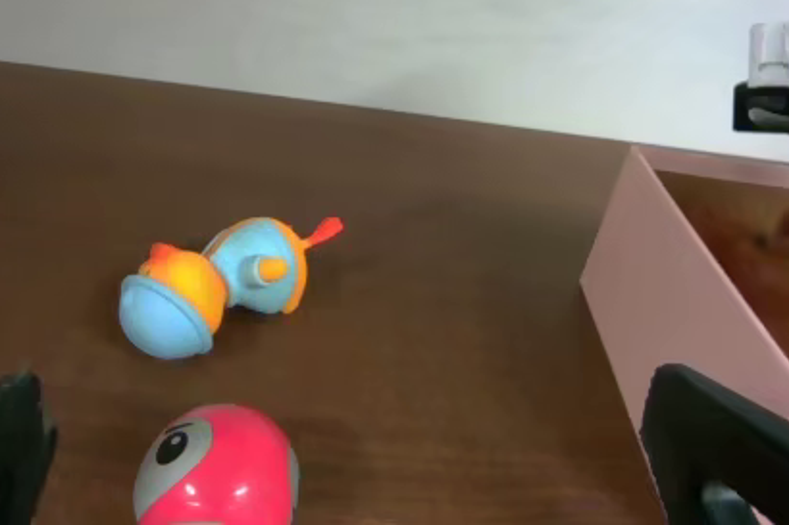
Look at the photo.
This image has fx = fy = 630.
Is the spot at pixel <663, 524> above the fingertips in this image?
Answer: No.
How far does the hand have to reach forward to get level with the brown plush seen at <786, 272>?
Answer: Around 0.231 metres.
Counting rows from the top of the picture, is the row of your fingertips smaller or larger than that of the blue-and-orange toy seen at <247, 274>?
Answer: Larger.
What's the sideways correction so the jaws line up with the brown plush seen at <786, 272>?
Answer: 0.253 metres right.
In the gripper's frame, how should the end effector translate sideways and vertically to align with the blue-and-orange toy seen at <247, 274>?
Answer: 0.055 metres left / 0.117 metres down.
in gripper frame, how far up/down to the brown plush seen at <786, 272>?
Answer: 0.135 metres down.
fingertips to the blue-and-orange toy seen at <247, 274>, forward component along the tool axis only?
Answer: Around 0.203 metres.
